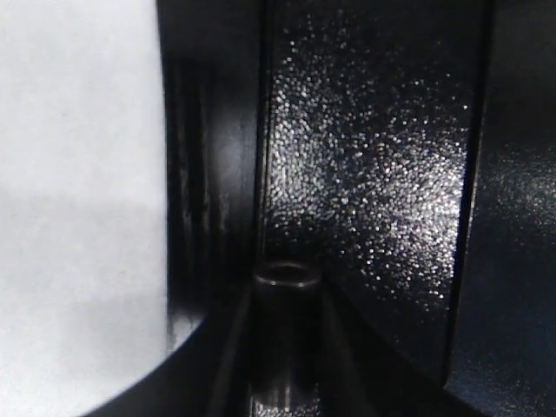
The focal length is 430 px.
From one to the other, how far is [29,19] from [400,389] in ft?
0.338

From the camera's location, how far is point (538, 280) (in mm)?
141

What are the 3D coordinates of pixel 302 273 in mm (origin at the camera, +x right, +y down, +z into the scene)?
(6, 21, 108)

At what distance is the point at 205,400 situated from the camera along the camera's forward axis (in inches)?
2.54

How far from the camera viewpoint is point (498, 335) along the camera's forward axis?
0.460 feet

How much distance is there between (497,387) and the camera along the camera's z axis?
14.4cm

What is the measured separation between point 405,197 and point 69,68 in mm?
92

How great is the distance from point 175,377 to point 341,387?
0.032m

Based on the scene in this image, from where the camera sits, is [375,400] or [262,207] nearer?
[375,400]

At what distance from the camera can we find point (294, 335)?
0.342 feet

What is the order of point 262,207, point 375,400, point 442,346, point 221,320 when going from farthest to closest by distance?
1. point 442,346
2. point 262,207
3. point 221,320
4. point 375,400

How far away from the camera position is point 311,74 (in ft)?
0.365

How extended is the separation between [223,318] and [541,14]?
0.399ft

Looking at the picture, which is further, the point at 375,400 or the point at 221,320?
the point at 221,320

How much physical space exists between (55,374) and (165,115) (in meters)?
0.069

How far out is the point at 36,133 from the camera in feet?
0.318

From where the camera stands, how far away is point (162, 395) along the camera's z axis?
0.065 m

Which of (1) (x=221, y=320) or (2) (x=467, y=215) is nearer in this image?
(1) (x=221, y=320)

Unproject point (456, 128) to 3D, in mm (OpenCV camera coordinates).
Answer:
(51, -18, 125)

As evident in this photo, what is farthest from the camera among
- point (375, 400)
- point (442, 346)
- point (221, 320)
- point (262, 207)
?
point (442, 346)

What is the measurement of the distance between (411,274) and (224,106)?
0.074 meters

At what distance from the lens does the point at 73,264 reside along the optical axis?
0.103 m

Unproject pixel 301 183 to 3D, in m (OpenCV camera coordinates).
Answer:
(0.006, -0.002, 0.115)
